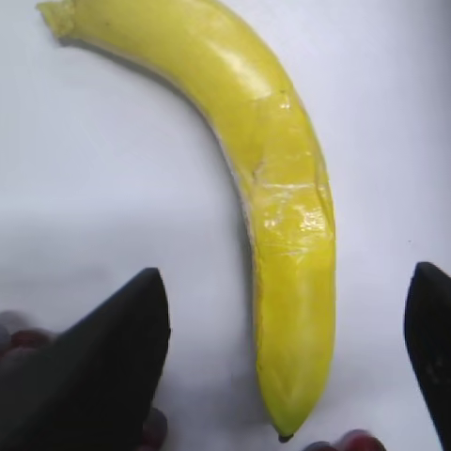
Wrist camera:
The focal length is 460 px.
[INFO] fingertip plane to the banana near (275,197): 4 centimeters
